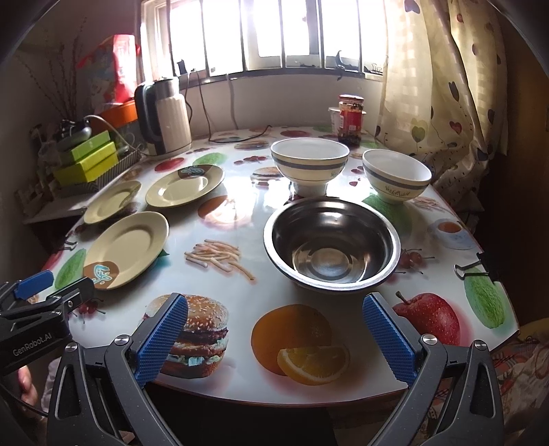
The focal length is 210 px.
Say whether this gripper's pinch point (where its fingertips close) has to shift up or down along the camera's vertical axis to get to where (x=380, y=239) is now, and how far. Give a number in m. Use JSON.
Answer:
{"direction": "up", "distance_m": 0.030}

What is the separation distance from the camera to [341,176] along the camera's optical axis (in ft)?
1.179

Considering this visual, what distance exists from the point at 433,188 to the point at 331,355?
37.0cm

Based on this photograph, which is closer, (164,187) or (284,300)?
(284,300)

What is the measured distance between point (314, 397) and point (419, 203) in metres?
0.315

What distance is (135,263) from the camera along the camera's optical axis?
8.70 inches

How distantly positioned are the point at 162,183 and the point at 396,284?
1.341 ft

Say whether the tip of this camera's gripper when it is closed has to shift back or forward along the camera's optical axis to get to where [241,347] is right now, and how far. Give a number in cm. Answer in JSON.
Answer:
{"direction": "forward", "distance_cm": 2.1}

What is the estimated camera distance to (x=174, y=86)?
44.7 centimetres

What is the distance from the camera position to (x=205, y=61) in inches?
22.18

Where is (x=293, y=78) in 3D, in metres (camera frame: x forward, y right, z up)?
(0.595, 0.069, 0.542)

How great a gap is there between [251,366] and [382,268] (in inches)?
5.34

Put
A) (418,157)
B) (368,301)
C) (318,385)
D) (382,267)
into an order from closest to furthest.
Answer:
(368,301)
(318,385)
(382,267)
(418,157)

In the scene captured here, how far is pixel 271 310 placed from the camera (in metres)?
0.176

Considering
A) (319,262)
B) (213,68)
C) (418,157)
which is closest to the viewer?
(319,262)

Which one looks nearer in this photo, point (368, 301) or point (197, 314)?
point (368, 301)

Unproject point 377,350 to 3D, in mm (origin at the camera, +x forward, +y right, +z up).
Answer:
(136, 83, -94)

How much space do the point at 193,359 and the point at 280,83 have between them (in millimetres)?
791

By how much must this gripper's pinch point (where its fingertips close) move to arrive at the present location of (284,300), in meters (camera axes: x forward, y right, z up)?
(0.054, 0.009, -0.024)

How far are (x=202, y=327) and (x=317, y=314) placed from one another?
10.1 centimetres

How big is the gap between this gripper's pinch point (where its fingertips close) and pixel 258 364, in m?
0.066

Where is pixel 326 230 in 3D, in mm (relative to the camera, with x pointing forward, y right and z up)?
(233, 58, 3)

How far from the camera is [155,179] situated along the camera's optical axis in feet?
1.360

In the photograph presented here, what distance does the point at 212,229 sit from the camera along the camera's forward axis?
266mm

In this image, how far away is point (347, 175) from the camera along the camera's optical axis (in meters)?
0.363

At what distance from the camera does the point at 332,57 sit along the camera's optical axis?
1.872 feet

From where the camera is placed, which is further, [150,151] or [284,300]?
[150,151]
